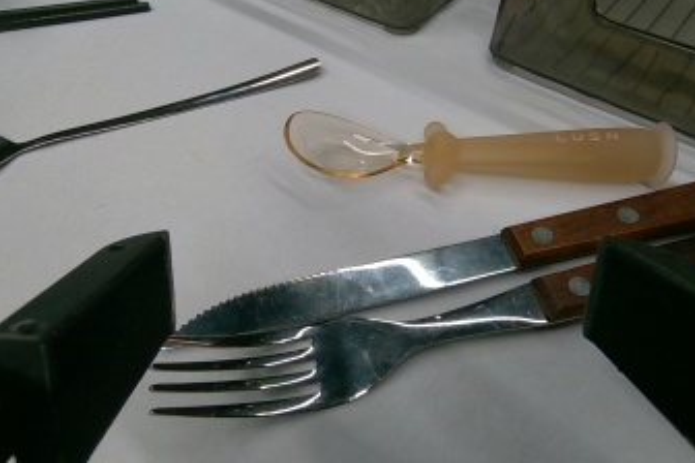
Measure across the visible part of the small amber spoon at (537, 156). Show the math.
Actual span ≈ 13.1 cm
Opposite edges: (289, 147), (674, 161)
Span in the image = sqrt((674 - 289)^2 + (161 - 147)^2) = 385 px
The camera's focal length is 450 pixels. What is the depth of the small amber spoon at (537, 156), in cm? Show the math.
Distance from the camera = focal length * actual span / span in the image = 450 * 13.1 / 385 = 15.3 cm
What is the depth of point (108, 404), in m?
0.066
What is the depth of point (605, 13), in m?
0.154
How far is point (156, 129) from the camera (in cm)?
18.9
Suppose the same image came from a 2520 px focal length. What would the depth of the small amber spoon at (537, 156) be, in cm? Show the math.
Distance from the camera = focal length * actual span / span in the image = 2520 * 13.1 / 385 = 85.7 cm
